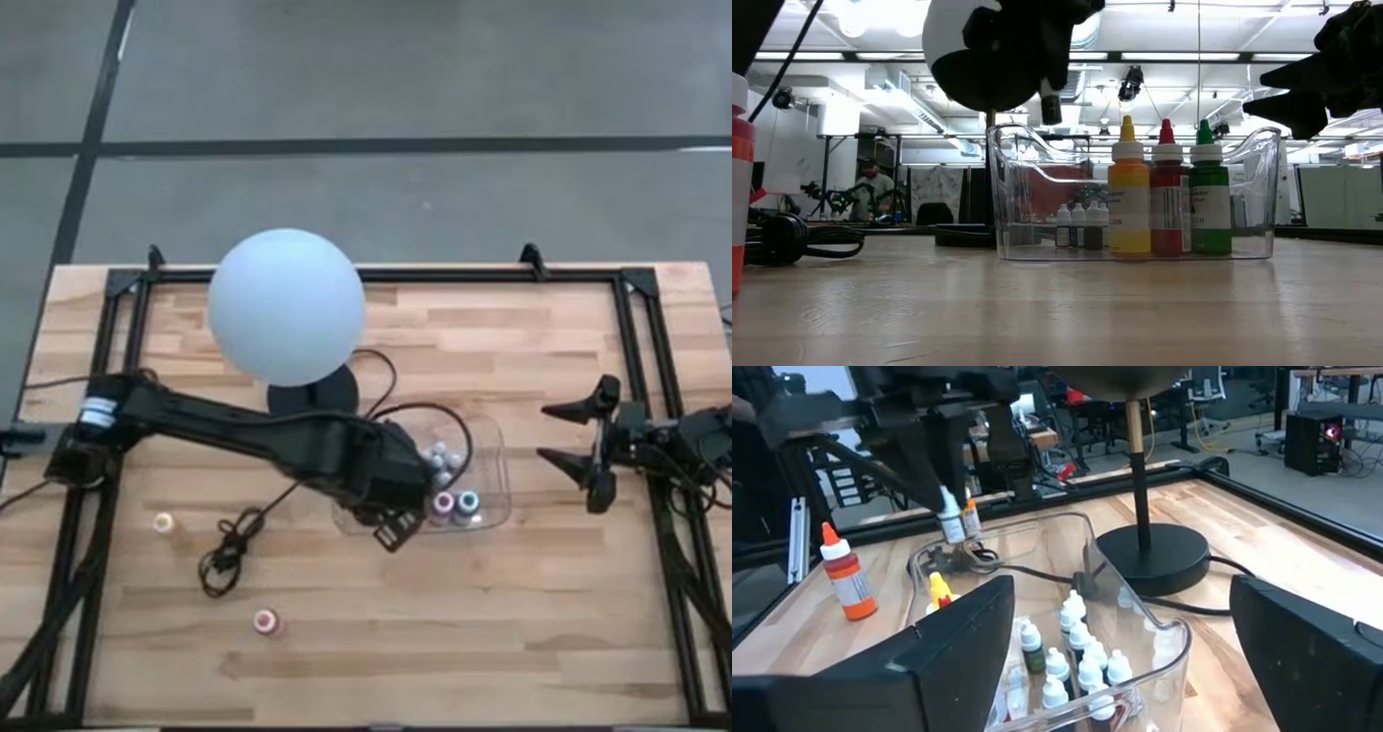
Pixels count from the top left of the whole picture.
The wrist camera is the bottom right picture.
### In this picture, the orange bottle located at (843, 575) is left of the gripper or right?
left

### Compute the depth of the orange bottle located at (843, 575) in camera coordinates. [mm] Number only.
439

